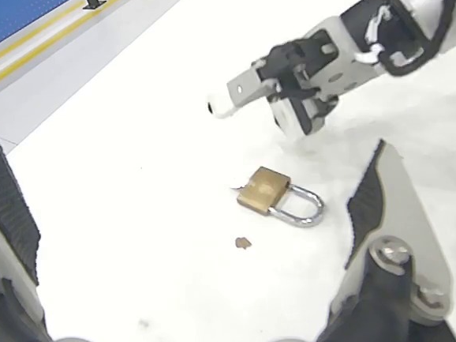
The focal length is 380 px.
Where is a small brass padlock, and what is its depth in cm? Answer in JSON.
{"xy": [268, 186], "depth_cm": 35.0}
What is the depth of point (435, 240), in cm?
8.9
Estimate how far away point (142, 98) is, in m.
0.53
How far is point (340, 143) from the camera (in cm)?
38.5
